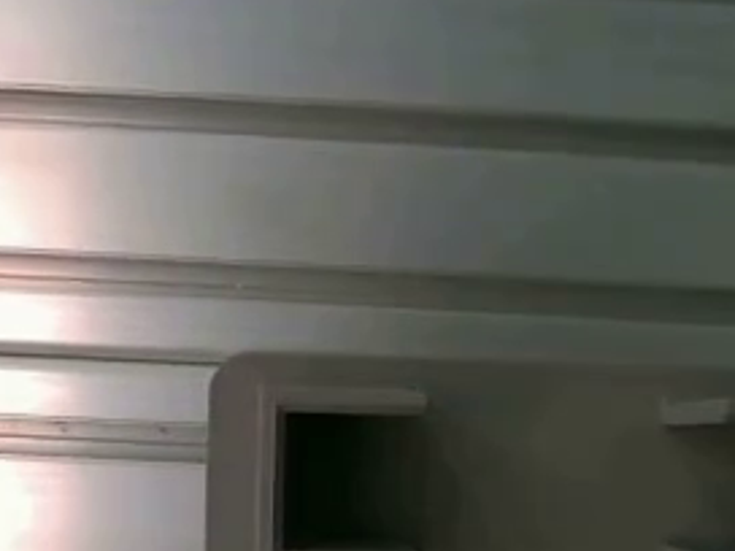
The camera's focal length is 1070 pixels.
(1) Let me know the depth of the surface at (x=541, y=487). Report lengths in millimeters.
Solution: 249 millimeters, roughly.
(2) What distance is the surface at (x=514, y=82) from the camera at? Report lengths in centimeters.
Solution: I'd estimate 26.9 centimeters.
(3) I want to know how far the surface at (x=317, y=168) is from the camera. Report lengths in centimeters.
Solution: Looks like 26.4 centimeters.
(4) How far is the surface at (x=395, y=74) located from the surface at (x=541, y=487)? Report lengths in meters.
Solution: approx 0.106 meters
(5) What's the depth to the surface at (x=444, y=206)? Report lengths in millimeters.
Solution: I'd say 264 millimeters.
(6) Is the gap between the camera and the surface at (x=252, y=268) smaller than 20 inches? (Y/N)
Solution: Y
